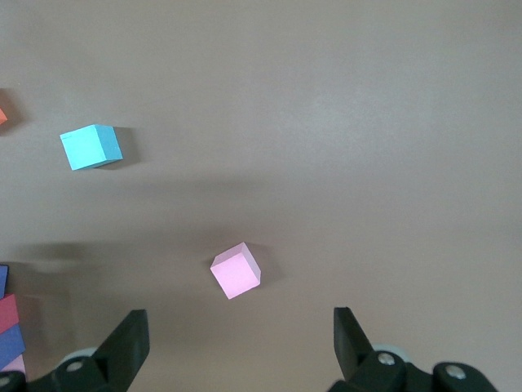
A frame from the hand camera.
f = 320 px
Input: how far is the pink block @ 236,271 off the gripper centerline, left or right?
Output: left by 2.9 cm
Input: Does aligning the hand with the light blue block @ 90,146 involve moving right?
Output: no
Input: Up or down, going by the wrist camera, to point the end effector at the light blue block @ 90,146?
Output: up
Input: How far must the end effector move forward until its tips are level with the pink block @ 236,271?
Output: roughly 33.3 cm
